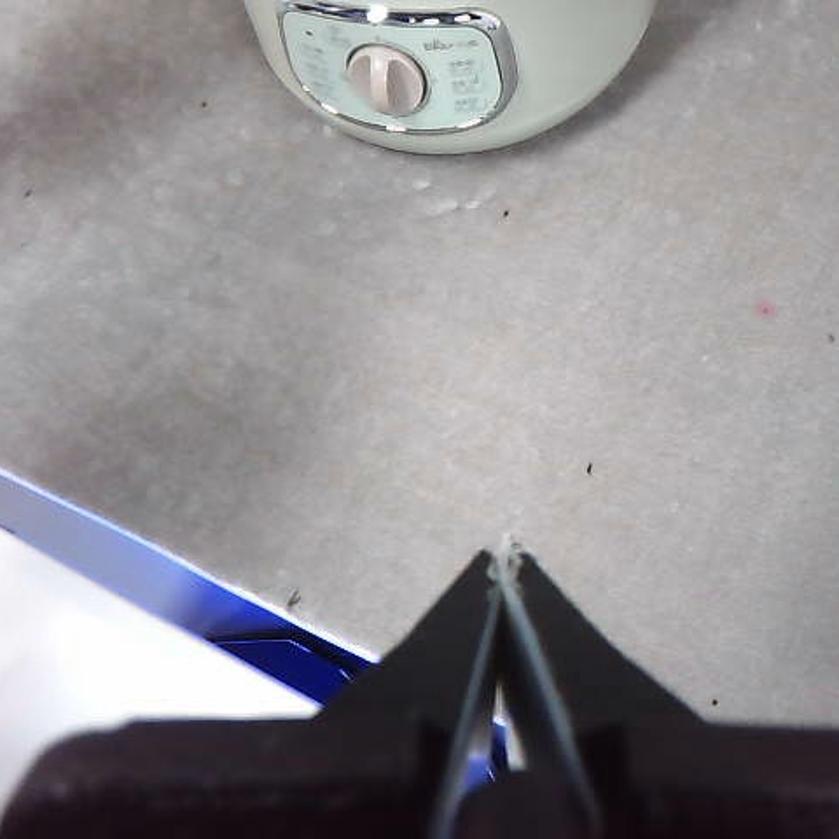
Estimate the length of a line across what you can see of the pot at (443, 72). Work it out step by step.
Actual size ≈ 19.1 cm
Opposite edges: (277, 77), (614, 77)
Size in pixels = 614 − 277 = 337 px
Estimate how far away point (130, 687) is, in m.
0.384
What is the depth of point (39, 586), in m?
0.405
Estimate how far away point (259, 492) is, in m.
0.411
